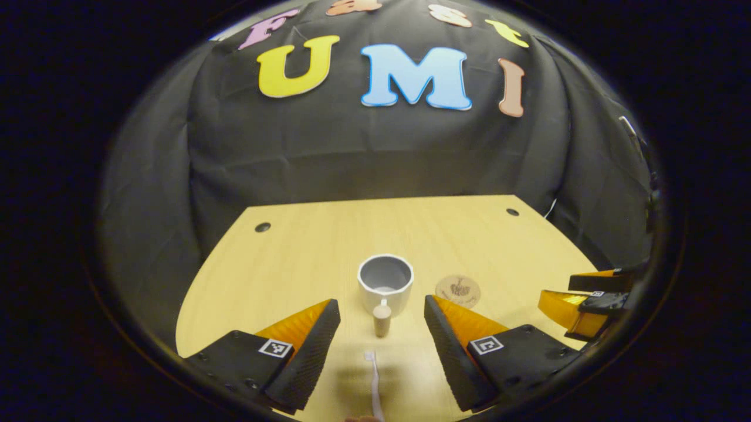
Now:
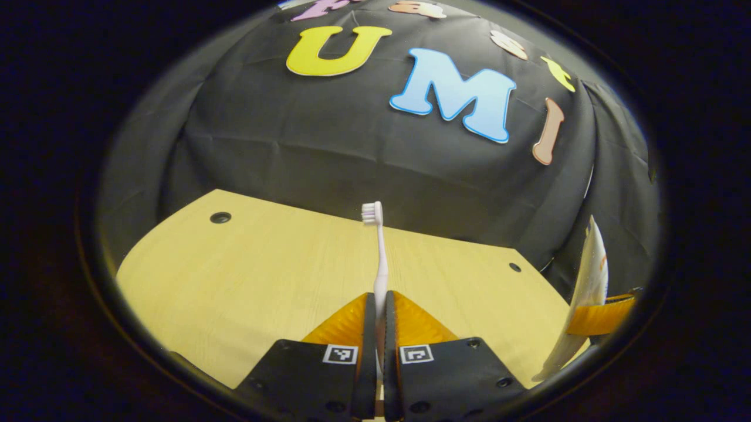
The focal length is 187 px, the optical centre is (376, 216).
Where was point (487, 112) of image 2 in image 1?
[445, 86]
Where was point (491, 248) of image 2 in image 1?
[488, 198]
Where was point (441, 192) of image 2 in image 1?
[428, 162]
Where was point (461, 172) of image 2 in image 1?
[439, 141]
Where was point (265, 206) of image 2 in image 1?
[293, 207]
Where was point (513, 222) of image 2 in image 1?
[502, 173]
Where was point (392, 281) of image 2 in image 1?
[401, 238]
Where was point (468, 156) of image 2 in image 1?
[441, 127]
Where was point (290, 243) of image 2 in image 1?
[322, 229]
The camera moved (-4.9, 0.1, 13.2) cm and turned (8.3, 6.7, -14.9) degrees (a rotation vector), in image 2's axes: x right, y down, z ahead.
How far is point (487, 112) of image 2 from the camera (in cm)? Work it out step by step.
In image 1: (445, 86)
Lens distortion: too large to triangulate
Estimated depth ≈ 43.2 cm
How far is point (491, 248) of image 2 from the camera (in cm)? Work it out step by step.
In image 1: (488, 198)
Lens distortion: too large to triangulate
Estimated depth ≈ 58.5 cm
